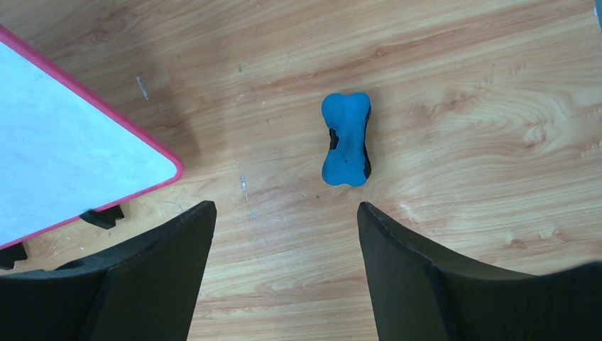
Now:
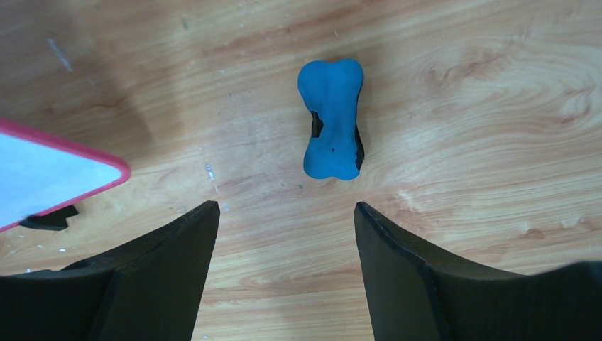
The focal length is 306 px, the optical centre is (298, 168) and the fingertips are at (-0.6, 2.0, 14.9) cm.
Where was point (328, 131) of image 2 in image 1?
[343, 145]
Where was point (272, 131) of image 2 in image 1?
[297, 149]
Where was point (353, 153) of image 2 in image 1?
[362, 163]
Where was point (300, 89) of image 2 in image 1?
[323, 112]
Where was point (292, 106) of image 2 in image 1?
[315, 130]
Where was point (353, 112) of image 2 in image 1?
[363, 131]
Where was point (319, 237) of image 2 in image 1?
[331, 244]
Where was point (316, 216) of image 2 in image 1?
[329, 224]
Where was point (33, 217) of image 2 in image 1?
[92, 212]
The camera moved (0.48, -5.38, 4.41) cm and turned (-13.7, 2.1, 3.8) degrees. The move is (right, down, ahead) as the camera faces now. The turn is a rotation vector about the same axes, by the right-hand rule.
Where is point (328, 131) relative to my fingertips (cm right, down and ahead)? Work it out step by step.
Match in image 1: (343, 145)
Lens distortion: small
Without the rotation = (343, 145) rotated by (13.7, -2.1, -3.8) degrees = (329, 66)
Disparity in y = 66 - 131 = -65 px
Pixels from centre = 66 - 168 = -102 px
Depth = (focal length * move down - pixels from centre * move ahead) / disparity = (306 * (-5.38) - (-102) * 4.41) / (-65) = (-1646.28 - (-449.82)) / (-65) = -1196.46 / (-65) = 18.4 cm
Right of the camera = (x - centre x) * depth / focal length = (328 - 298) * 18.4 / 306 = 1.8 cm
Down from the camera = (y - centre y) * depth / focal length = (131 - 168) * 18.4 / 306 = -2.2 cm
Offset = (right, down, depth) - fingertips = (1.8, -2.2, 18.4) - (-0.6, 2.0, 14.9) = (2.4, -4.2, 3.5) cm
Between the fingers? no
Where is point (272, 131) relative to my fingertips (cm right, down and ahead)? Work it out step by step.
Match in image 1: (297, 149)
Lens distortion: small
Without the rotation = (297, 149) rotated by (13.7, -2.1, -3.8) degrees = (282, 73)
Disparity in y = 73 - 131 = -58 px
Pixels from centre = 73 - 168 = -95 px
Depth = (focal length * move down - pixels from centre * move ahead) / disparity = (306 * (-5.38) - (-95) * 4.41) / (-58) = (-1646.28 - (-418.95)) / (-58) = -1227.33 / (-58) = 21.2 cm
Right of the camera = (x - centre x) * depth / focal length = (272 - 298) * 21.2 / 306 = -1.8 cm
Down from the camera = (y - centre y) * depth / focal length = (131 - 168) * 21.2 / 306 = -2.6 cm
Offset = (right, down, depth) - fingertips = (-1.8, -2.6, 21.2) - (-0.6, 2.0, 14.9) = (-1.2, -4.6, 6.3) cm
Between the fingers? no
